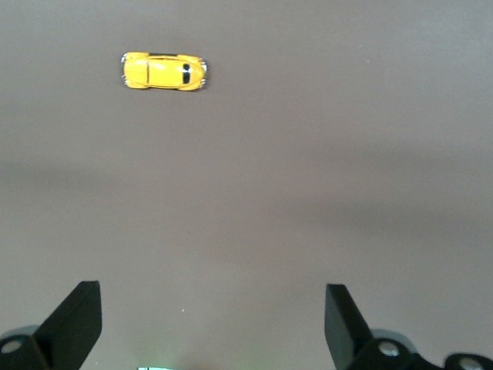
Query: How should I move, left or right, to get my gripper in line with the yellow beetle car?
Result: Left
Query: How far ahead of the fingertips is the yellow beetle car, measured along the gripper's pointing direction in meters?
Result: 0.349 m
